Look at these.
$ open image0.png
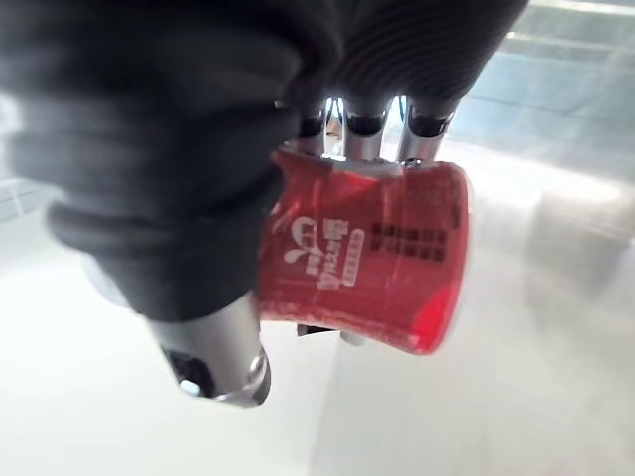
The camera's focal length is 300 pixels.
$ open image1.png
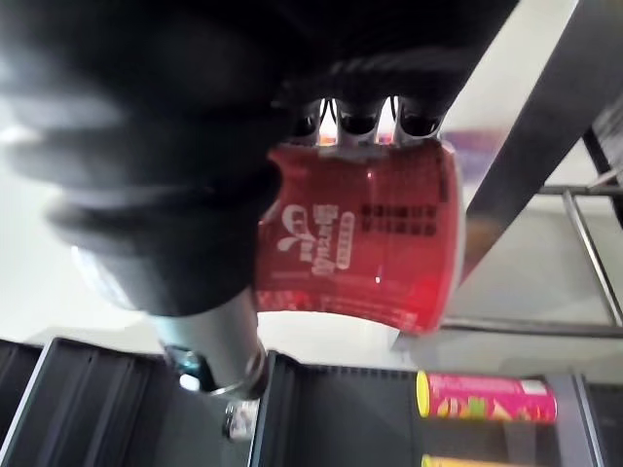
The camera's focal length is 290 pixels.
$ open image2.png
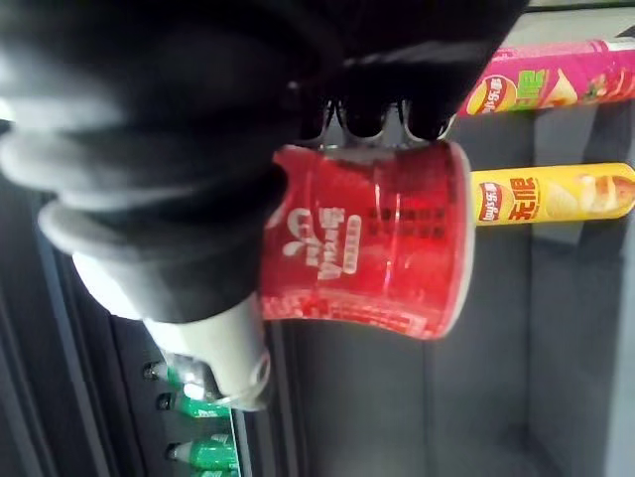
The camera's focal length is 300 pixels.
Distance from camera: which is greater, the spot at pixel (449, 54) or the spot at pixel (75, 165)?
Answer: spot at pixel (449, 54)
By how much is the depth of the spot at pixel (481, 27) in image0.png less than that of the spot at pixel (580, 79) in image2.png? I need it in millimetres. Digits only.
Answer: 251
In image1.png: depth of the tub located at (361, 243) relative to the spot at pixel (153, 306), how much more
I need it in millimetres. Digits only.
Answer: 24
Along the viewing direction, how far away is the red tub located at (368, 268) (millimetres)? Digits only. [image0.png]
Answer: 89
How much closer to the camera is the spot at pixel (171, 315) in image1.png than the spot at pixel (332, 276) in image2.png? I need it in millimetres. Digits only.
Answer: 22
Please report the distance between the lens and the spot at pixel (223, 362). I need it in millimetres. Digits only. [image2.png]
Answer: 76
